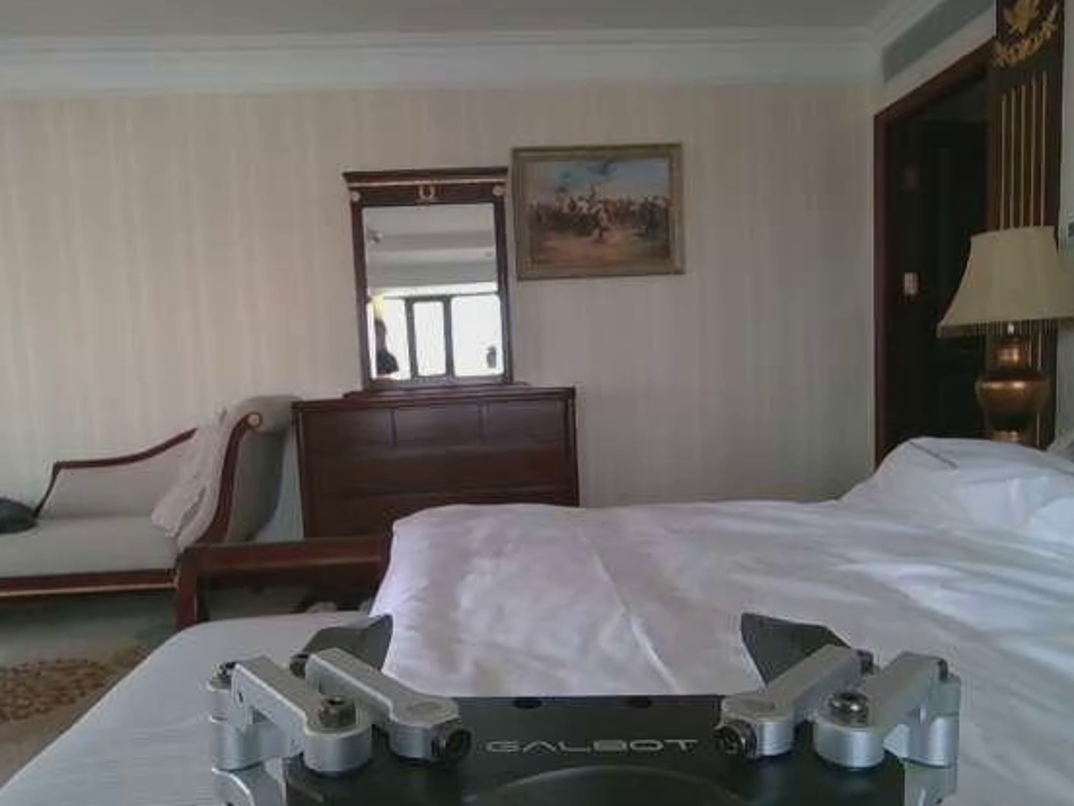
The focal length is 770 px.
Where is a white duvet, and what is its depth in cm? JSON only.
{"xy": [516, 598], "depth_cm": 105.2}
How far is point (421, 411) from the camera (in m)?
3.176
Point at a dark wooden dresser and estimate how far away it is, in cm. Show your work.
Location: (382, 454)
Edge pixels: (301, 467), (575, 451)
Apparent span = √((575 − 301)² + (467 − 451)²) = 274 px
Actual span ≈ 113.4 cm
Distance from the camera = focal length × actual span / apparent span = 770 × 113.4 / 274 = 318.7 cm
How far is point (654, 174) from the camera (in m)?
3.620
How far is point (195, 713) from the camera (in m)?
1.125
